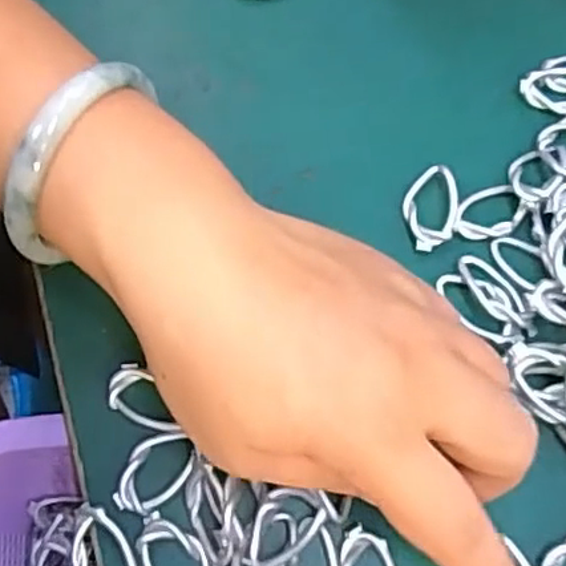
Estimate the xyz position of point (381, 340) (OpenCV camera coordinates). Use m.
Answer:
(0.025, 0.014, 0.207)

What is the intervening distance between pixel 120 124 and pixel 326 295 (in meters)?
0.077

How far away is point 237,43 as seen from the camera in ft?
1.035

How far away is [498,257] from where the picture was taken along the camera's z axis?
291 mm

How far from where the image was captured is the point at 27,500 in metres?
0.320

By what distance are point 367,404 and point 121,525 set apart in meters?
0.100

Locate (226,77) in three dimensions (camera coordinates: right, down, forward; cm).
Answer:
(-2.4, -8.5, 30.8)

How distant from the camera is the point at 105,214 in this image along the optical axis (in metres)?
0.209

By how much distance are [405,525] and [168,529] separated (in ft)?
0.257

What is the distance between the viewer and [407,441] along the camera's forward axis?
202 millimetres

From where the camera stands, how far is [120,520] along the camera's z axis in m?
0.250

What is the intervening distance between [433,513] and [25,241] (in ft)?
0.447

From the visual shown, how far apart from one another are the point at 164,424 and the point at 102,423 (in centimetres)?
2.1

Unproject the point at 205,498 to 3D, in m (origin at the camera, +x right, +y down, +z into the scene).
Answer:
(-0.026, 0.068, 0.253)

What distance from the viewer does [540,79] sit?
0.312 meters

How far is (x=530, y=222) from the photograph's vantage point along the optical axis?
29.2 cm

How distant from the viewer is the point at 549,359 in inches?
10.50
